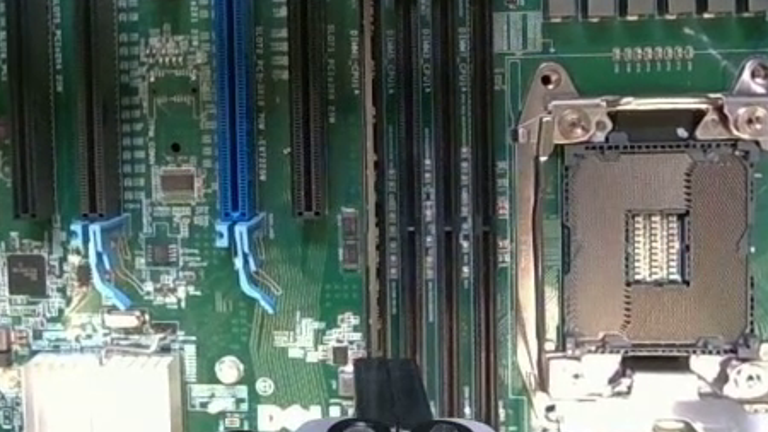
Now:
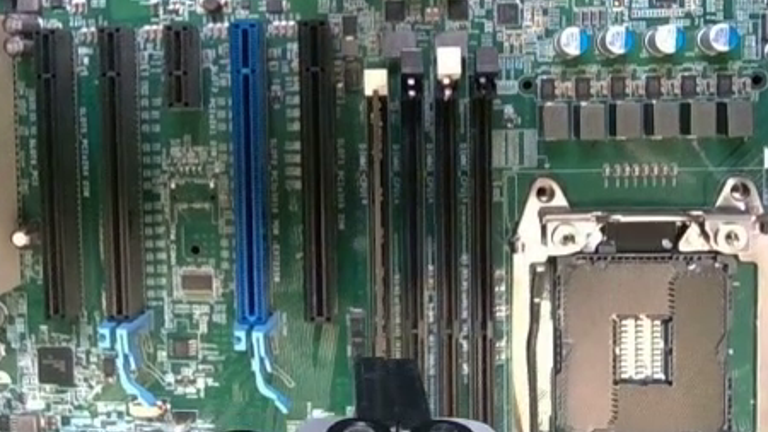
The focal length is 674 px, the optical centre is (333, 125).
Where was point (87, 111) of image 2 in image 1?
[61, 0]
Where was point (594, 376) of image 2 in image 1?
[606, 277]
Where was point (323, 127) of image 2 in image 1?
[311, 7]
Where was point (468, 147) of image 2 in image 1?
[467, 31]
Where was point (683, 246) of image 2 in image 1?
[700, 134]
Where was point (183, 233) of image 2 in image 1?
[162, 129]
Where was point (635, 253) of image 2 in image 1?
[648, 142]
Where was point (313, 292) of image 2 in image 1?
[301, 188]
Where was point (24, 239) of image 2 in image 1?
out of view
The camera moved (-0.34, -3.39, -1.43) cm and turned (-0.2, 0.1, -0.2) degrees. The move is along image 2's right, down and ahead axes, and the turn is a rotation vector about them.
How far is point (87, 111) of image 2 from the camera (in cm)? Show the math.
Match in image 1: (61, 0)
Lens distortion: small
Without the rotation = (61, 0) rotated by (0.2, -0.1, 0.2) degrees = (60, -3)
Shift in y = -3 - 111 = -114 px
Pixels from centre = -3 - 125 = -128 px
Depth = (focal length × move down - pixels from centre × move ahead) / shift = (674 × (-3.39) - (-128) × (-1.43)) / (-114) = (-2284.86 - 183.04) / (-114) = -2467.9 / (-114) = 21.6 cm
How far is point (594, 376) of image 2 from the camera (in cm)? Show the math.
Match in image 1: (606, 277)
Lens distortion: small
Without the rotation = (606, 277) rotated by (0.2, -0.1, 0.2) degrees = (604, 275)
Shift in y = 275 - 376 = -101 px
Pixels from centre = 275 - 125 = 150 px
Depth = (focal length × move down - pixels from centre × move ahead) / shift = (674 × (-3.39) - 150 × (-1.43)) / (-101) = (-2284.86 - (-214.5)) / (-101) = -2070.36 / (-101) = 20.5 cm
